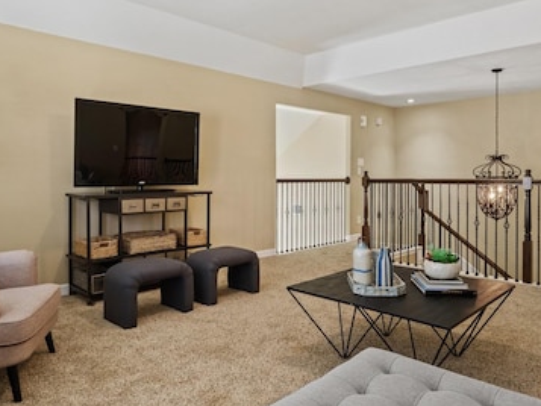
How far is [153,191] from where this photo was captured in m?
4.30

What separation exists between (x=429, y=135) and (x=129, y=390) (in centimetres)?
685

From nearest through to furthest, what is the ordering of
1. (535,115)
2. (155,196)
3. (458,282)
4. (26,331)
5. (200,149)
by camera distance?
(26,331) → (458,282) → (155,196) → (200,149) → (535,115)

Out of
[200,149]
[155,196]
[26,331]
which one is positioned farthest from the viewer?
[200,149]

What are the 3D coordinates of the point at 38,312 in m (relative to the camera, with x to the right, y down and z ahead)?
(-1.18, 0.55, 2.33)

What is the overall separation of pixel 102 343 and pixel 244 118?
334 cm

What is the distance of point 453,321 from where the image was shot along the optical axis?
6.91 feet

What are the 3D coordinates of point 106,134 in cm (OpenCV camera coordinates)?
(-147, -62, 407)

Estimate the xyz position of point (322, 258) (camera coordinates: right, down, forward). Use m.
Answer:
(0.66, 0.70, 5.79)

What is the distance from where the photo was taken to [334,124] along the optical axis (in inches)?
299

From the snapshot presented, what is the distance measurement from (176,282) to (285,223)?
3.29 meters

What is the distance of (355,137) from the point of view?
23.8 ft

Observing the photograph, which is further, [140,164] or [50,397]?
[140,164]

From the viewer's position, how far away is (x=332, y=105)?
677 centimetres

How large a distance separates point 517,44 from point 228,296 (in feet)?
11.8

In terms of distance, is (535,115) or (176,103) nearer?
(176,103)

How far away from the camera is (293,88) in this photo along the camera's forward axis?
614 cm

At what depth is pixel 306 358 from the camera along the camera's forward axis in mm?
2686

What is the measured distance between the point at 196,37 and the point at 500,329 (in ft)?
13.2

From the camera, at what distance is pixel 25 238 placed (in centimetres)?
389

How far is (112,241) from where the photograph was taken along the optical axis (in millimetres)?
4003

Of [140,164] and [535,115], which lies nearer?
[140,164]

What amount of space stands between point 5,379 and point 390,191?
6062 millimetres
